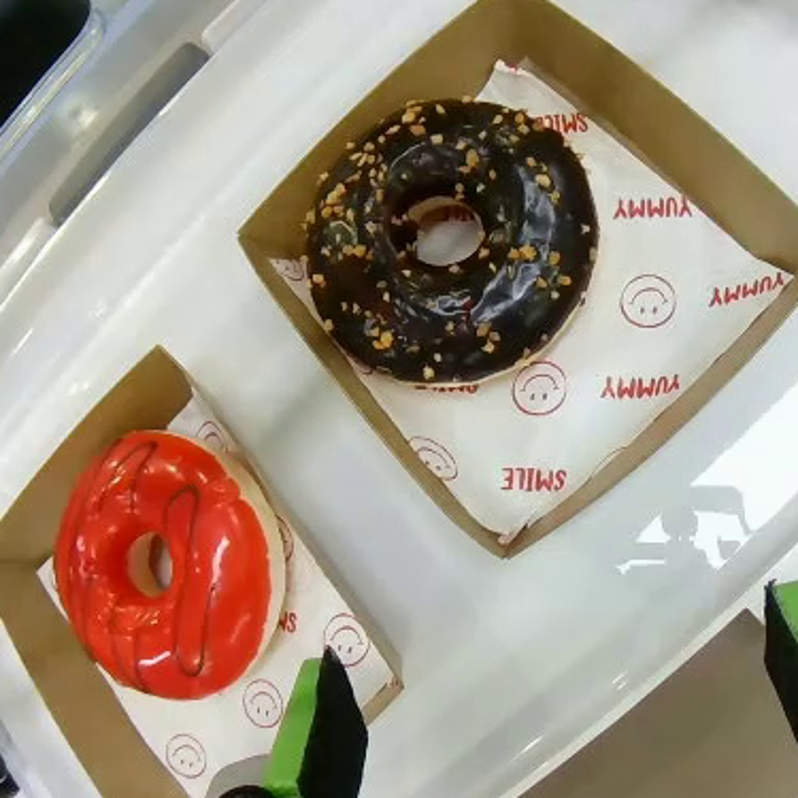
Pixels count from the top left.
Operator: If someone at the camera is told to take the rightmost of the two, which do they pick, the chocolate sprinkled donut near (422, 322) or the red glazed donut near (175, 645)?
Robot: the chocolate sprinkled donut
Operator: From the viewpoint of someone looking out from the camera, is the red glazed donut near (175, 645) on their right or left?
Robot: left
